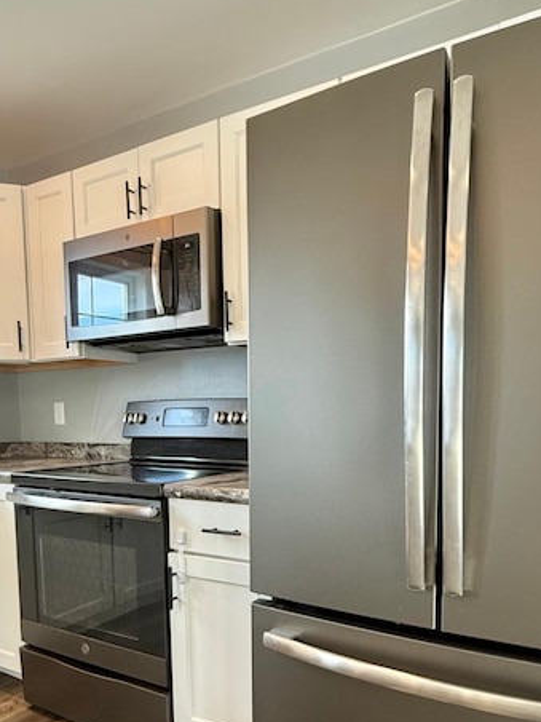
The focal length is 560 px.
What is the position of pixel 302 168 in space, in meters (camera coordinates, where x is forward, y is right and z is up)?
(1.22, 0.07, 0.37)

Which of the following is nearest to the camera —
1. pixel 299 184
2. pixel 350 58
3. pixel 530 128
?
pixel 530 128

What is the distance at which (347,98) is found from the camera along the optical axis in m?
1.18

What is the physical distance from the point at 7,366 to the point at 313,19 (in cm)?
206

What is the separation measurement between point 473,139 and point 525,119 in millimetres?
84

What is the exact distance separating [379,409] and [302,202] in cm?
46

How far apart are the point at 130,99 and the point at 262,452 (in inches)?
78.3

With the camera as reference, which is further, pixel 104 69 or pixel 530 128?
pixel 104 69

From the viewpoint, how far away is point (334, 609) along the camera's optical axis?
1.09m

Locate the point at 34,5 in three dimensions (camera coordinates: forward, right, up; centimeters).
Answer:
(207, -73, 108)

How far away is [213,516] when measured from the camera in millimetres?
1552

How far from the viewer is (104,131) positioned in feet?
9.60

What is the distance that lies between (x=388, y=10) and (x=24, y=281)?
1.79 m

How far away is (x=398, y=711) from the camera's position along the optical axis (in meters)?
0.96

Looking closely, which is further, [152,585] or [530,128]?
[152,585]

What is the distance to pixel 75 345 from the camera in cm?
247

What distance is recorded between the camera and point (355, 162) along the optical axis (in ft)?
3.76

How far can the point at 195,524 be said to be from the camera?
1.59m

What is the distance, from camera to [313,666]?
42.7 inches

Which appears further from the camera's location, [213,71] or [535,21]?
[213,71]

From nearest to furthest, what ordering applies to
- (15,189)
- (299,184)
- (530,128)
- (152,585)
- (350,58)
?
(530,128), (299,184), (152,585), (350,58), (15,189)

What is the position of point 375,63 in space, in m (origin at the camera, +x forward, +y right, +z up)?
(2.20, 0.38, 1.02)

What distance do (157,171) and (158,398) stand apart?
2.96 ft
